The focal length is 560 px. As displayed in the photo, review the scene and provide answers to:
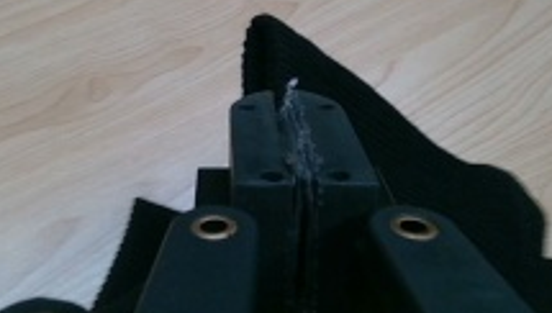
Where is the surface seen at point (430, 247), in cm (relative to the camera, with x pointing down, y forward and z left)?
(1.1, 7.1, -1.8)

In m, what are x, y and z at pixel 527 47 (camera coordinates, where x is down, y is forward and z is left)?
(-0.063, 0.329, -0.144)

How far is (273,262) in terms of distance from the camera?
86mm

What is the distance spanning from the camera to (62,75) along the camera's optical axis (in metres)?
0.26

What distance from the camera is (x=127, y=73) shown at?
0.883 ft

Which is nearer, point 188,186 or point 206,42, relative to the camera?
point 188,186

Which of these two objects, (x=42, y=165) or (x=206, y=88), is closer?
(x=42, y=165)

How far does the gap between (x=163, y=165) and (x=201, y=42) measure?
0.257ft

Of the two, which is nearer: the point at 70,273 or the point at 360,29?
the point at 70,273

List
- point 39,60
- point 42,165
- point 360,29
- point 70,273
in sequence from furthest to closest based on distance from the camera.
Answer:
point 360,29
point 39,60
point 42,165
point 70,273

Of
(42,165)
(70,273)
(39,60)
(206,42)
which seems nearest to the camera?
(70,273)

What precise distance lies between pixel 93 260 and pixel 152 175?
0.04 metres

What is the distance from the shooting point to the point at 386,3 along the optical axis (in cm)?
33.0

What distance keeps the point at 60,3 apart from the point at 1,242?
0.14 meters

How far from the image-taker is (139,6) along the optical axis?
0.29 m

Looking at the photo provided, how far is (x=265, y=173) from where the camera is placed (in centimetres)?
8.6

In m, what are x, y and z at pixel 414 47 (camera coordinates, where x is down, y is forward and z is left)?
(-0.061, 0.313, -0.076)

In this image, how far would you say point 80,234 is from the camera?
222mm

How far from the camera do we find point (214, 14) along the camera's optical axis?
0.989 feet

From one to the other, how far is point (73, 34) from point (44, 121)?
0.185 ft

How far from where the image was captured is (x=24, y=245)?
215 mm

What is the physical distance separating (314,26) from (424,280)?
0.849 feet

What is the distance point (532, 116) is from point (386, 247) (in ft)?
0.85
